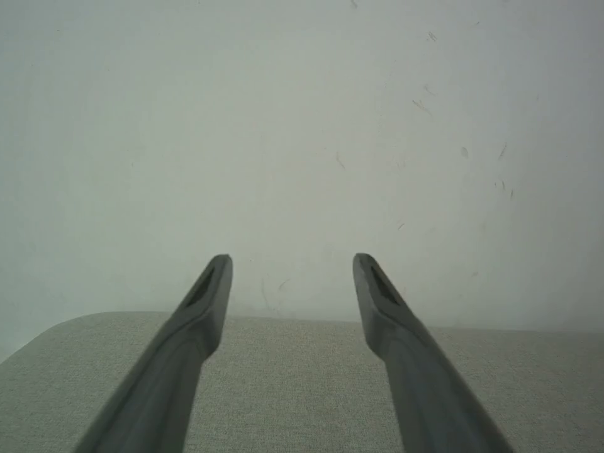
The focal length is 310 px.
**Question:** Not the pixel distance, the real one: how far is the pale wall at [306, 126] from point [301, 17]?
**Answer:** I get 15.5cm.

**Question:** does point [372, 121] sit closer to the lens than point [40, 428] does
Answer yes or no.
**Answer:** No.

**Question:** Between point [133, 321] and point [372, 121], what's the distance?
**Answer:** I'd say 46.5cm.

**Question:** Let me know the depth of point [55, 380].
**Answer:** About 32.3cm from the camera.

